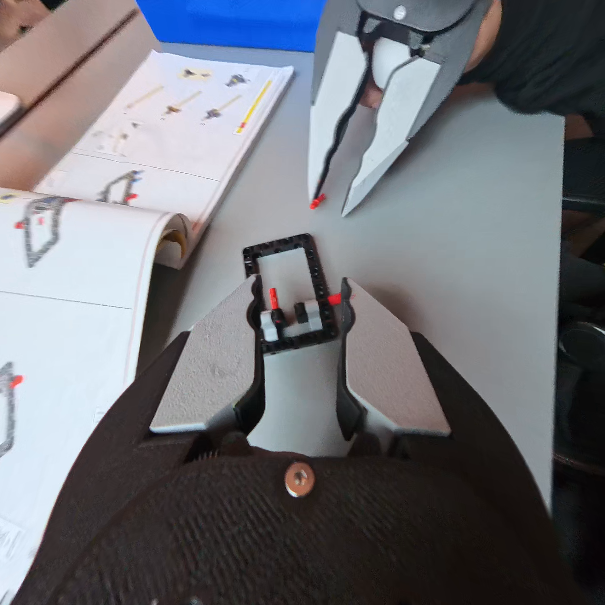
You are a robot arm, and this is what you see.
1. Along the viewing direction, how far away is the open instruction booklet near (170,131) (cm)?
Its depth is about 27.0cm.
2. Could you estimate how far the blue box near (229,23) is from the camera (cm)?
The depth is 30.7cm.
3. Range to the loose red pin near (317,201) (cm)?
I'd say 21.2cm.
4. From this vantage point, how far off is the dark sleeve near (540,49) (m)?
The dark sleeve near (540,49) sits about 0.189m away.
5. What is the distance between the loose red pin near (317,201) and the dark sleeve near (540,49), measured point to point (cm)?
Around 19.6cm, point to point.
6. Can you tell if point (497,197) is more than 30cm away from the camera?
no
